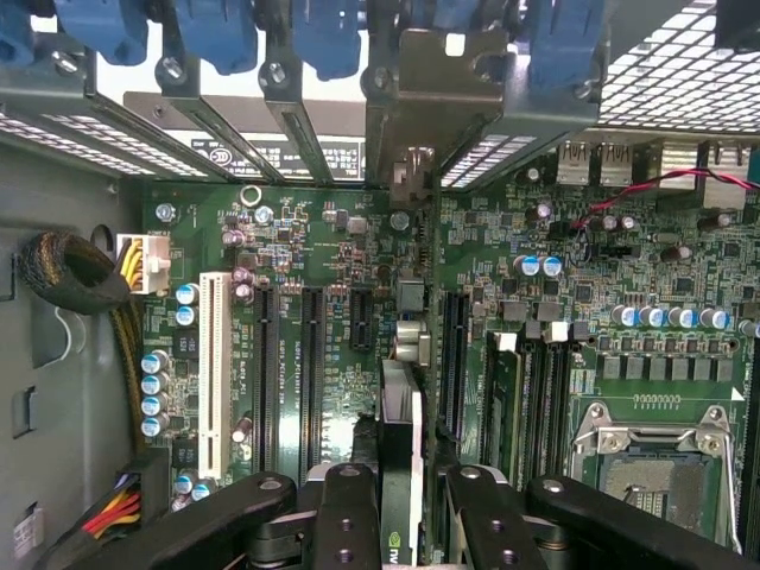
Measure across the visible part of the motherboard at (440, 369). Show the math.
True size ≈ 26.6 cm
Opposite edges: (160, 371), (752, 367)
Size in the image = √((752 - 160)² + (371 - 367)²) = 592 px
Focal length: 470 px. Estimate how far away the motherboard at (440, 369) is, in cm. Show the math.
Distance from the camera = focal length × true size / size in the image = 470 × 26.6 / 592 = 21.1 cm
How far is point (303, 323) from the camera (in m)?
0.204
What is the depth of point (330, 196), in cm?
20.1
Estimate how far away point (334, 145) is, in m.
0.133
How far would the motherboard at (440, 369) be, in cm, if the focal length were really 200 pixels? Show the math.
Distance from the camera = focal length × true size / size in the image = 200 × 26.6 / 592 = 9.0 cm
